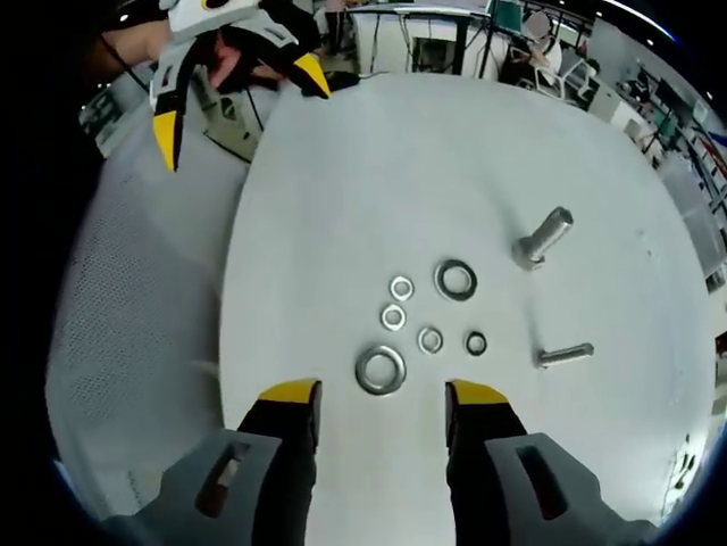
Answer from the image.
How much distance separates the camera from pixel 443,360 in cm? Format: JSON
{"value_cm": 15.9}

Estimate how far from the lens pixel 385,121 is. Give it in cm. Format: JSON
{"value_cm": 27.6}

Work out how far pixel 257,249 is from the camera's viewpoint. Give it in cm. Format: JSON
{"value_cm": 20.3}

So how far away from us is pixel 473,158 in this picture in cm? Format: JSON
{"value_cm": 24.2}

Give an estimate of the distance between pixel 473,158 and pixel 257,249. Give it in cm. Format: JSON
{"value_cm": 25.5}

Pixel 243,278 is how far from the camera in cm? Format: JSON
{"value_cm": 19.2}

